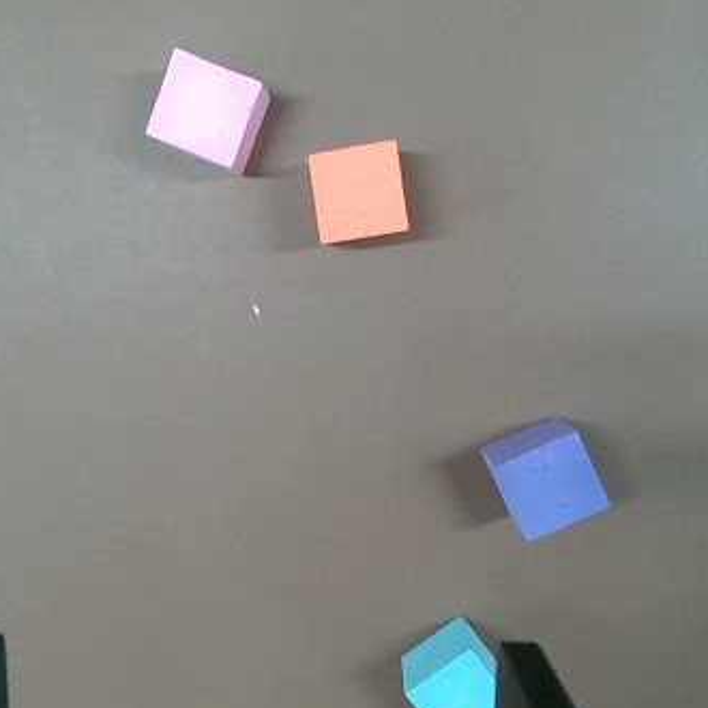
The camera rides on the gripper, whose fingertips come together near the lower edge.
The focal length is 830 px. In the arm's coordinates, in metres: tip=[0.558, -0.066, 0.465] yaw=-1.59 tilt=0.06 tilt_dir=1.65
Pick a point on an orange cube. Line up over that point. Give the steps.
Orange cube: pixel (359, 194)
Where the gripper would land: (329, 393)
Gap right in the picture ≈ 0.024 m
Gap up in the picture ≈ 0.140 m
Picture right, in the arm's axes = (cos(yaw), sin(yaw)) = (cos(-1.59), sin(-1.59)) = (-0.019, -1.000)
Picture up, in the arm's axes = (-sin(yaw), cos(yaw)) = (1.000, -0.019)
Move = gap right × picture right + gap up × picture up = 0.024 × (-0.019, -1.000) + 0.140 × (1.000, -0.019) = (0.140, -0.027) m
Goal = tip + move = (0.558, -0.066) + (0.140, -0.027) = (0.698, -0.093) m
Distance to move = √(0.140² + (-0.027)²) = 0.143 m
Lined up before the move (within 0.02 m)? 0.143 ≥ 0.02, so no
